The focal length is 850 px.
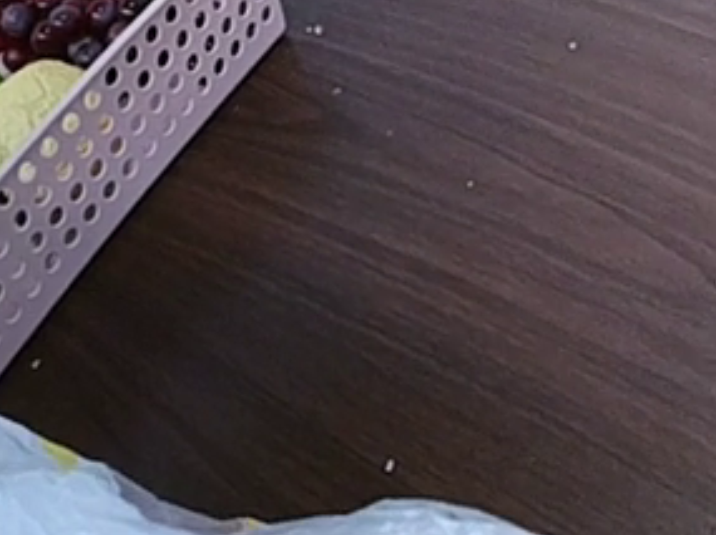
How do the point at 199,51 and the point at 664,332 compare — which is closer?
the point at 664,332

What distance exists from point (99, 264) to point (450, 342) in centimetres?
17.1

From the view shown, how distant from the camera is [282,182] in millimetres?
398

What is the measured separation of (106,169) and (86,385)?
10.0cm

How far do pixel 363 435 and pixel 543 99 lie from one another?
0.189 meters

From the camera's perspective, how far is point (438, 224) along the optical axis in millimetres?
366

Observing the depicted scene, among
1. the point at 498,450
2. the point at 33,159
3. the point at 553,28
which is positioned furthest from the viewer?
the point at 553,28

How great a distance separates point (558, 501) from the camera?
28.4 cm

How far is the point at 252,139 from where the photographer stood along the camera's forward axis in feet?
1.379

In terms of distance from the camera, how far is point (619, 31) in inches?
16.52

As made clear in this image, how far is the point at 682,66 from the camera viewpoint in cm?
39.7

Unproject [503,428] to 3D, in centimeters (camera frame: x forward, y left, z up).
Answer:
(30.4, -5.4, -5.7)

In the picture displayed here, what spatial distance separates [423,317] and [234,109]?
16.6 centimetres

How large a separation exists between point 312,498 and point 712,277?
180 millimetres

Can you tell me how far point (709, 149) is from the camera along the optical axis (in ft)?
1.193

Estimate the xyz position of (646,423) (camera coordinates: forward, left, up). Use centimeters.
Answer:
(29.4, -10.6, -5.3)

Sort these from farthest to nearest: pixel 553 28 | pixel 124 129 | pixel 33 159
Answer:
pixel 553 28 > pixel 124 129 > pixel 33 159

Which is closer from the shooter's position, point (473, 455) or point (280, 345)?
point (473, 455)

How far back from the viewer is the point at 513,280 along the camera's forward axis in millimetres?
342

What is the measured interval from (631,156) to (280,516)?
0.713 ft

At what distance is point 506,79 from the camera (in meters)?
0.413

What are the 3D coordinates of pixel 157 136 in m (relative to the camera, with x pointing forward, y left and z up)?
(0.400, 0.095, 0.064)
